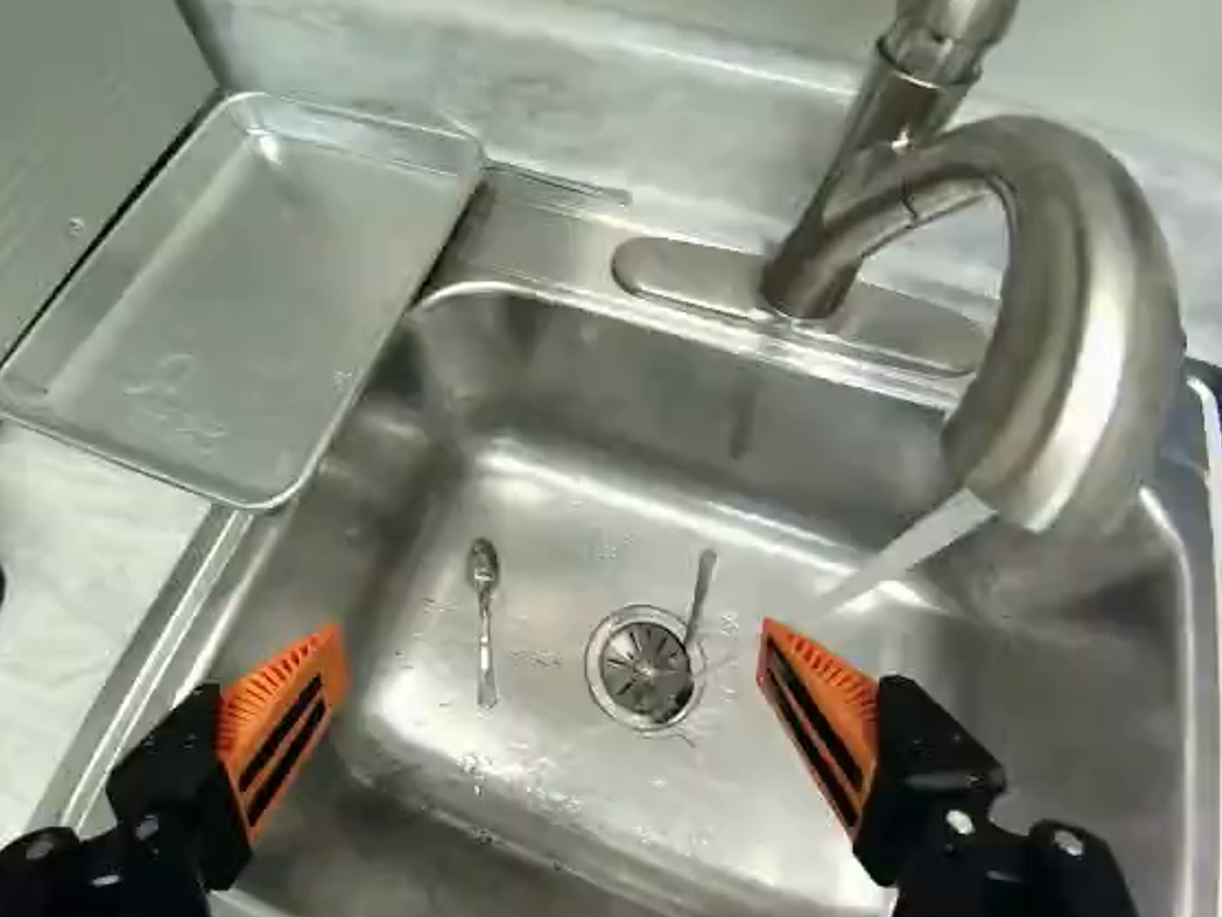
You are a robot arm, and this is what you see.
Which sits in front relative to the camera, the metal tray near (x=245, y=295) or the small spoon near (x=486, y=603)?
metal tray
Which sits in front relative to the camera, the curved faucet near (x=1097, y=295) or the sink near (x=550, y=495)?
curved faucet
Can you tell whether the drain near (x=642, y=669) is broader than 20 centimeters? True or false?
false
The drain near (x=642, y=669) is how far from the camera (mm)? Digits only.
507
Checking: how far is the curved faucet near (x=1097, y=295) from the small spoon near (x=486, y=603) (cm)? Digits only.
46.2
